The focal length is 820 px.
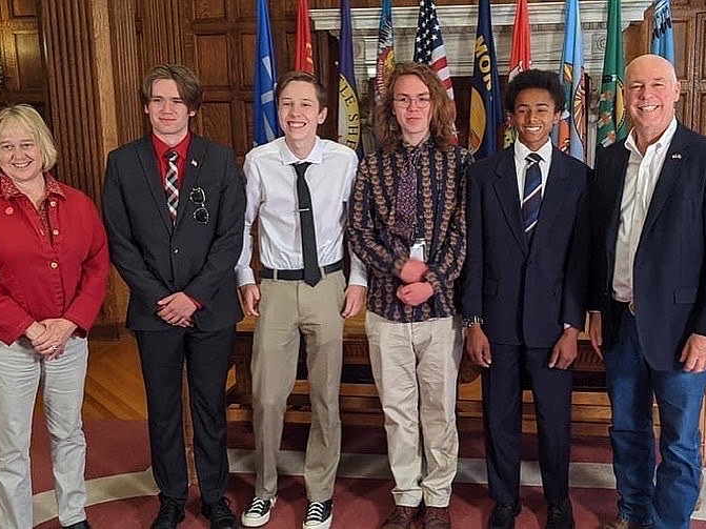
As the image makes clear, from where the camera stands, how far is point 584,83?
4810 mm

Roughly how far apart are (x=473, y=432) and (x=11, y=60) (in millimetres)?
4989

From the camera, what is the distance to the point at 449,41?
4966mm

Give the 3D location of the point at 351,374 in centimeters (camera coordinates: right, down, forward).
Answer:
(0, 53, 391)

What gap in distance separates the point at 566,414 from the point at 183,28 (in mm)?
3878

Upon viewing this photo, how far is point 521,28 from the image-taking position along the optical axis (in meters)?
4.64

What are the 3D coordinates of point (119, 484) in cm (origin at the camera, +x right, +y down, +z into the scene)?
(-91, 85, 319)

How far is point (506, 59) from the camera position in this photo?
4.92 meters

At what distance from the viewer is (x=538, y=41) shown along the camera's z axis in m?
4.90

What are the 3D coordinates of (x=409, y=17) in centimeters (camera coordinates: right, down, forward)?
(34, -149, 493)

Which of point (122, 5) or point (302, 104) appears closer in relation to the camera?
point (302, 104)

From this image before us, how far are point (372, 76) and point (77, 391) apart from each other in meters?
3.04

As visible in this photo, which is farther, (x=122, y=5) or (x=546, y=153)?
(x=122, y=5)

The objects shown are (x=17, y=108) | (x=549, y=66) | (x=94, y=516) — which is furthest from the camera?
(x=549, y=66)

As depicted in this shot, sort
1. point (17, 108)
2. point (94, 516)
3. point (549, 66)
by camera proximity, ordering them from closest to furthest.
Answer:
point (17, 108)
point (94, 516)
point (549, 66)

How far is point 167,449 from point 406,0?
338cm

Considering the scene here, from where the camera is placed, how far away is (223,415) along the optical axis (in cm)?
275

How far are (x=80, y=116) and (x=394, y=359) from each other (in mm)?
3122

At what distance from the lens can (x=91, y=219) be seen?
2.52 metres

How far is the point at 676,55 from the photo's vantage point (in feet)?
16.1

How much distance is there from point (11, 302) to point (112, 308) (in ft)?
9.52

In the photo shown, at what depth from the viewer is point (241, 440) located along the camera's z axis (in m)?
3.59

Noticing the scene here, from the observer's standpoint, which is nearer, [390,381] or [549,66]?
[390,381]
